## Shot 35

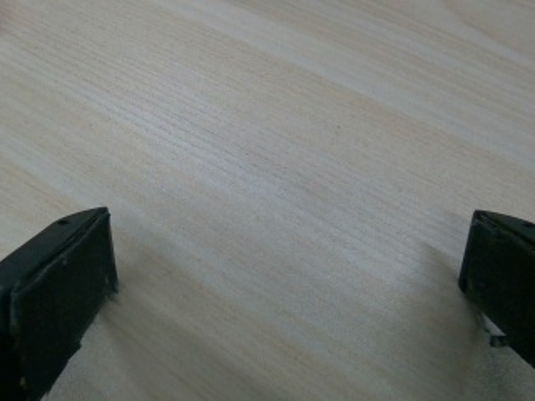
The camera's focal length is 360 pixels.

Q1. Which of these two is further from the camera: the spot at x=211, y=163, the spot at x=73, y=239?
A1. the spot at x=211, y=163

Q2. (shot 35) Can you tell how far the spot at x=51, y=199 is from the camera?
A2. 123mm

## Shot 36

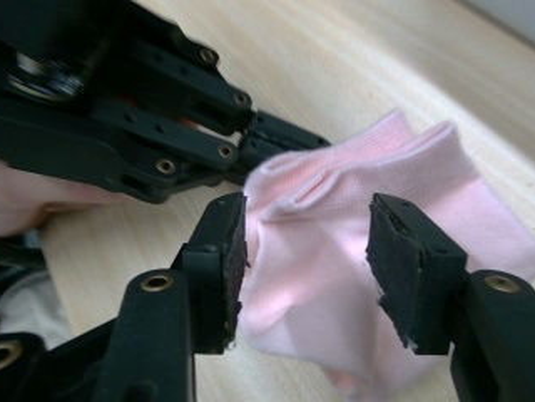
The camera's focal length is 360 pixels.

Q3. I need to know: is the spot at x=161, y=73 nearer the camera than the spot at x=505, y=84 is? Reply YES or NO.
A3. YES

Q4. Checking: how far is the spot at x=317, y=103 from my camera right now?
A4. 188mm

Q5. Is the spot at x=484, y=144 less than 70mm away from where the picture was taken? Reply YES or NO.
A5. NO

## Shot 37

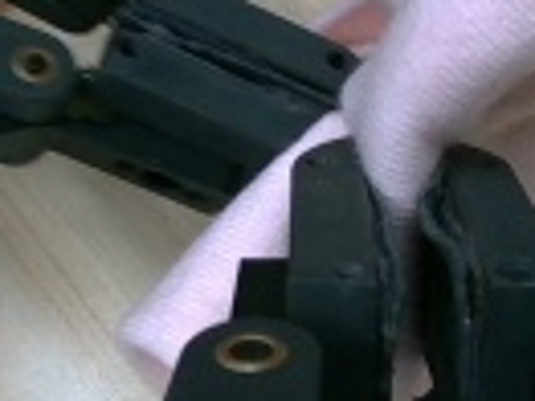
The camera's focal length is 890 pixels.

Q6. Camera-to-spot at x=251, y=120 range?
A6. 108mm

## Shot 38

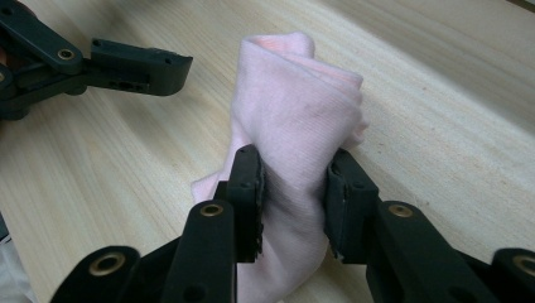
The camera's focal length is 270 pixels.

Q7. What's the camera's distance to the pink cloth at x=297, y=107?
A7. 83mm

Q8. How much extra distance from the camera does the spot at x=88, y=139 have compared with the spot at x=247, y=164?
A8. 90mm

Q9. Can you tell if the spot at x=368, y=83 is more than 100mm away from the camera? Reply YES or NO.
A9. YES

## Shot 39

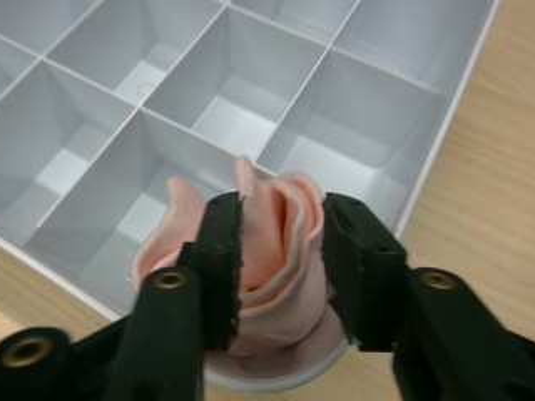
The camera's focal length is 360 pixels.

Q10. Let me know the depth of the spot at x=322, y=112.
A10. 229mm

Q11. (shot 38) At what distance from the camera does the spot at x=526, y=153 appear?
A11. 99mm

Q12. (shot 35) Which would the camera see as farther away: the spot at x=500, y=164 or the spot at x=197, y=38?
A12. the spot at x=197, y=38

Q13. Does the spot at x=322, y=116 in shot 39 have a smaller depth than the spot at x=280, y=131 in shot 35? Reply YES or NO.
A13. NO

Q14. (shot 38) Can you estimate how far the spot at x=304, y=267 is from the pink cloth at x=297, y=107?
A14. 51mm

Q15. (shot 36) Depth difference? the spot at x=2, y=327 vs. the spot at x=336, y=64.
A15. 42mm

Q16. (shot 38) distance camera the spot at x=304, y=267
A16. 89mm

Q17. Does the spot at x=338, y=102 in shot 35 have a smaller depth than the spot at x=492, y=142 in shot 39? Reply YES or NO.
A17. YES

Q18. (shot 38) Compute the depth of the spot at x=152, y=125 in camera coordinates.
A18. 161mm

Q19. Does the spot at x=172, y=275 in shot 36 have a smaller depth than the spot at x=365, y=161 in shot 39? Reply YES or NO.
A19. YES

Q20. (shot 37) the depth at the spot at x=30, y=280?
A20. 168mm

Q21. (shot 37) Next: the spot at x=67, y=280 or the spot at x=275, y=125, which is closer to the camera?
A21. the spot at x=275, y=125

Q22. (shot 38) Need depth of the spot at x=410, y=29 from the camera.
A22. 127mm

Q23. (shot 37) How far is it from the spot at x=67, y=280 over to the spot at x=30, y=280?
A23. 8mm

